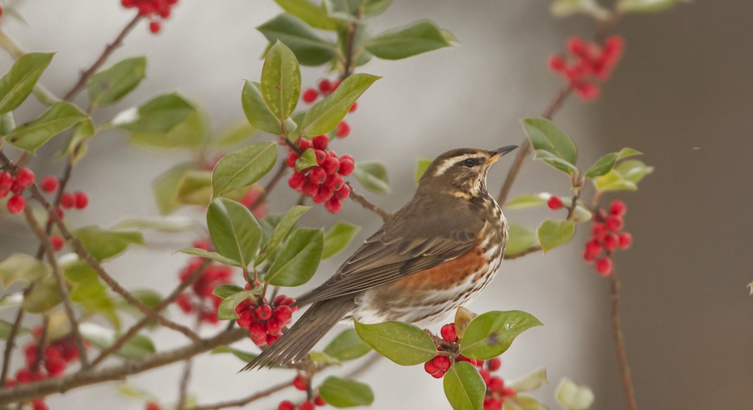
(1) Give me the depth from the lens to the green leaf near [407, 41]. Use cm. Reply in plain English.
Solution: In camera coordinates, the green leaf near [407, 41] has a depth of 60.0 centimetres.
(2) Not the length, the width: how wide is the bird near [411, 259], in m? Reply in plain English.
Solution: The width across the bird near [411, 259] works out to 0.065 metres.
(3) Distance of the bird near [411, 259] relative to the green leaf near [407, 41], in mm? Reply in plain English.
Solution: The Euclidean distance from the green leaf near [407, 41] to the bird near [411, 259] measures 126 millimetres.
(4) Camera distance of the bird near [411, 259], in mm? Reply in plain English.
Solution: The bird near [411, 259] sits 624 millimetres from the camera.
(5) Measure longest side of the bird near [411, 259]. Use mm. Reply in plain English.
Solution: The span of the bird near [411, 259] along its longest direction is 209 millimetres.
